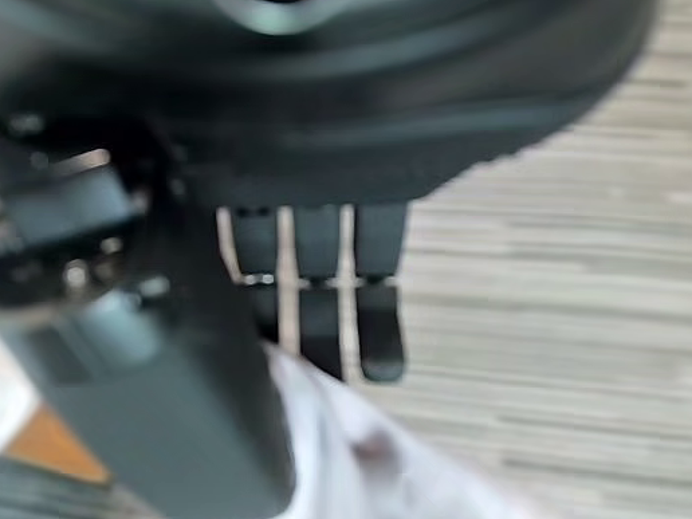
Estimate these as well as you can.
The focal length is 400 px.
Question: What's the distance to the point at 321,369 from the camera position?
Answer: 15.6 centimetres

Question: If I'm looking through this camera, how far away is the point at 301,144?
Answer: 7.9 centimetres

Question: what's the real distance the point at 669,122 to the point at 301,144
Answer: 119.8 centimetres

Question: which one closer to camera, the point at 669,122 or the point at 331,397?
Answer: The point at 331,397

